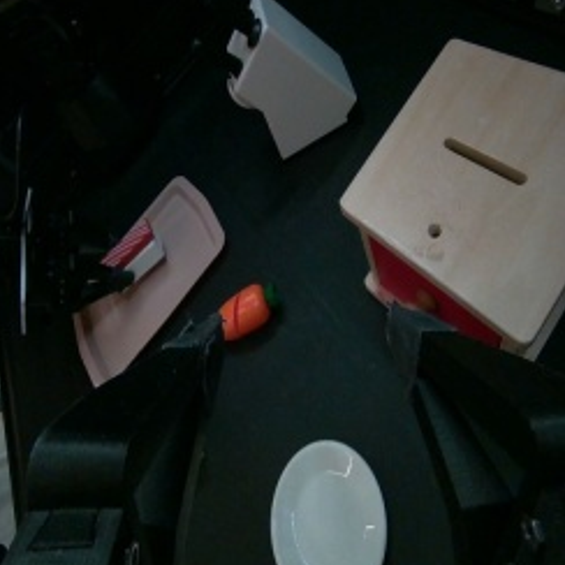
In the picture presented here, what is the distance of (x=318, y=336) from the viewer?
0.406 metres

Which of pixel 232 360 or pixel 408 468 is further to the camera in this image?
pixel 232 360

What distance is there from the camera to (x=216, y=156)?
1.920 feet

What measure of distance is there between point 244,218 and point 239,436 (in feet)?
0.739

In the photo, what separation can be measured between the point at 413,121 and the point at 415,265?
10.3cm

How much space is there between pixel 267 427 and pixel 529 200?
285 mm

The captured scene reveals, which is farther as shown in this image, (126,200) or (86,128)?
(126,200)

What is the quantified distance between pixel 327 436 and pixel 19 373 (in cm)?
50.0

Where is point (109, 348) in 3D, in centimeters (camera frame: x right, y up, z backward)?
(-24.3, -7.0, -51.4)

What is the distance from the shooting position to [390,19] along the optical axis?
1.759 ft

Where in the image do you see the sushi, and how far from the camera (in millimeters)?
[144,244], 518 millimeters

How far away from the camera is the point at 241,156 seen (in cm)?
56.2

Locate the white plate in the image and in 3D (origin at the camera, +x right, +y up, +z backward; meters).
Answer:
[332, 510], at (0.045, -0.156, -0.330)

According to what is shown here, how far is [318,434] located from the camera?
0.368 m

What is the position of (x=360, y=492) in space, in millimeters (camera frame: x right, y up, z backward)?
(70, -142, -325)

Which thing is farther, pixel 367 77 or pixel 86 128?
pixel 367 77

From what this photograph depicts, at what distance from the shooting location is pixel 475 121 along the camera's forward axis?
0.933ft

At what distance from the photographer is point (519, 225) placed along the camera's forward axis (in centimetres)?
24.2

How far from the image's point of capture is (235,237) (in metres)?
0.507
